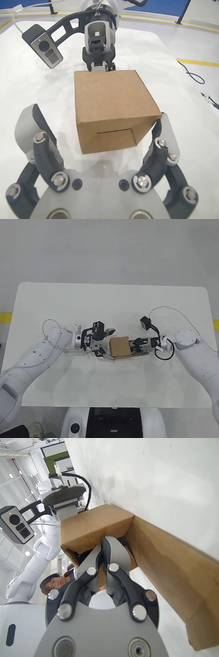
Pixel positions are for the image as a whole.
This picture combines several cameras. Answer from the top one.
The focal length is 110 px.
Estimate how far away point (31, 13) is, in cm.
233.0
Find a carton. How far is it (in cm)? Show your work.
Position in the image: (110, 99)
Edge pixels: (75, 112), (159, 108)
Size in the image = sqrt((159 - 75)^2 + (112 - 108)^2) = 84 px
Real size ≈ 7.9 cm
Depth = focal length * real size / size in the image = 110 * 7.9 / 84 = 10.3 cm
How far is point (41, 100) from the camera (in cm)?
20.5
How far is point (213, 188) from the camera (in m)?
0.14
